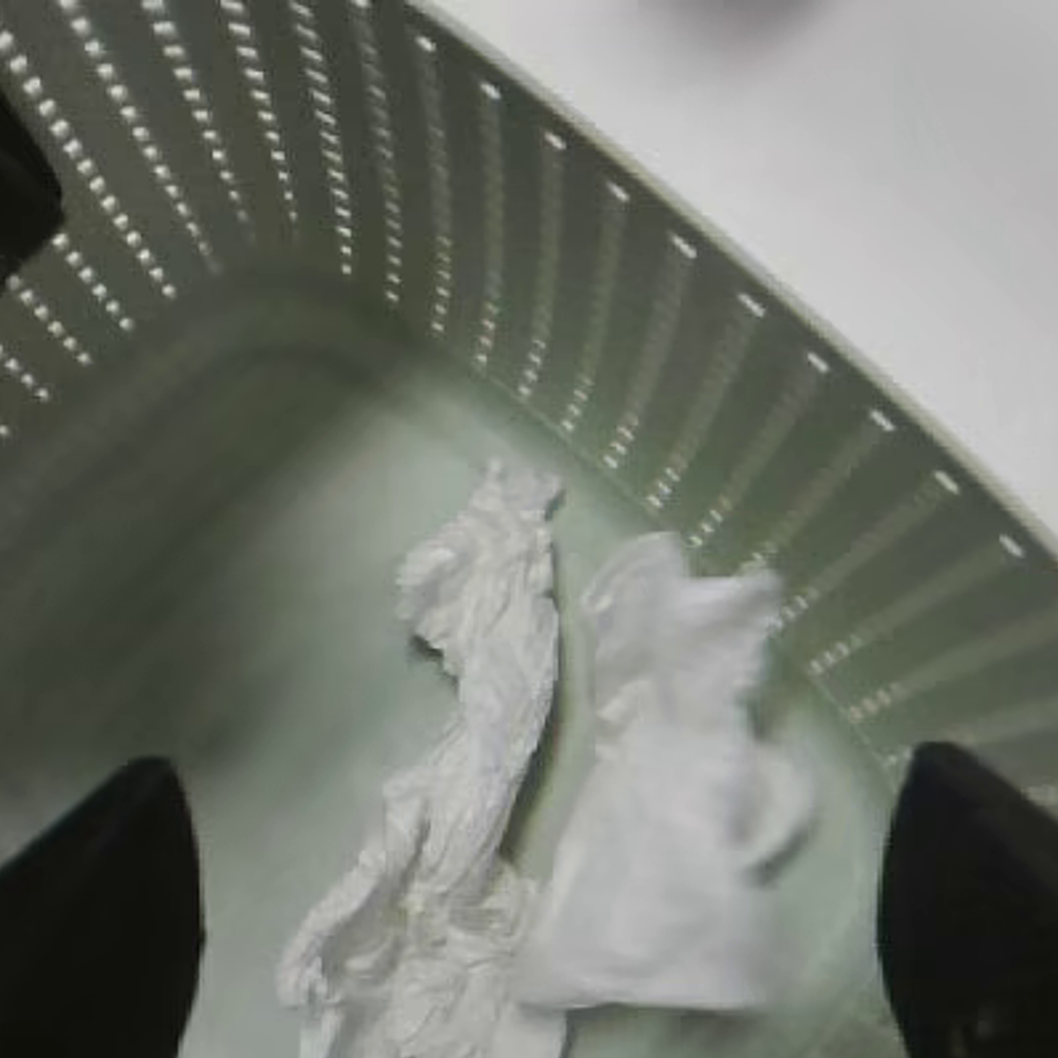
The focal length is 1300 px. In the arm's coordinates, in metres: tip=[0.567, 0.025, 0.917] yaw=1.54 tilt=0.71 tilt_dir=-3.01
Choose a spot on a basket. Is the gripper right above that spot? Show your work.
Basket: at (105, 612)
Spot straight below the gripper: (625, 905)
Error right in the picture ≈ -0.105 m
Error up in the picture ≈ 0.060 m
Picture right, in the arm's axes = (cos(yaw), sin(yaw)) = (cos(1.54), sin(1.54)) = (0.031, 1.000)
Picture up, in the arm's axes = (-sin(yaw), cos(yaw)) = (-1.000, 0.031)
Move = error right × picture right + error up × picture up = -0.105 × (0.031, 1.000) + 0.060 × (-1.000, 0.031) = (-0.063, -0.103) m
Goal = tip + move = (0.567, 0.025) + (-0.063, -0.103) = (0.504, -0.078) m
Length of the move = √((-0.063)² + (-0.103)²) = 0.121 m
Lined up (within 0.02 m)? 0.121 ≥ 0.02, so no
